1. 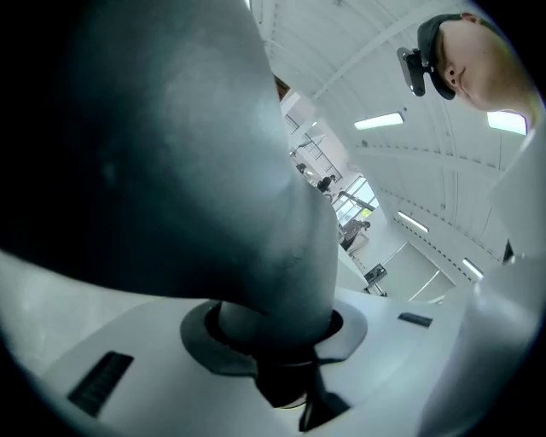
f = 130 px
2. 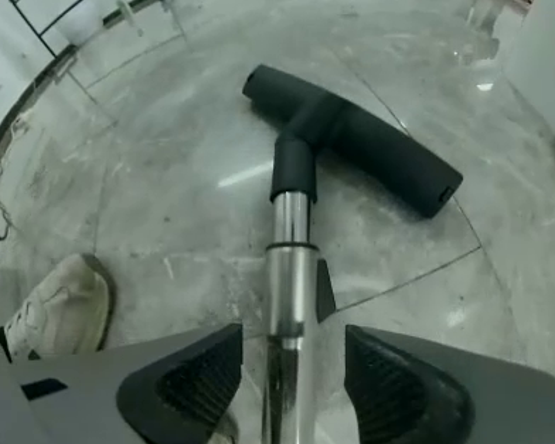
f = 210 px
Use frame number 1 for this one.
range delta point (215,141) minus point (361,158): -137.8 inches
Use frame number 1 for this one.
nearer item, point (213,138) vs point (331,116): point (213,138)
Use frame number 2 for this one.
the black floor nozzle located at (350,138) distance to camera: 6.8 inches
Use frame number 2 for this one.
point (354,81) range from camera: 9.8 inches
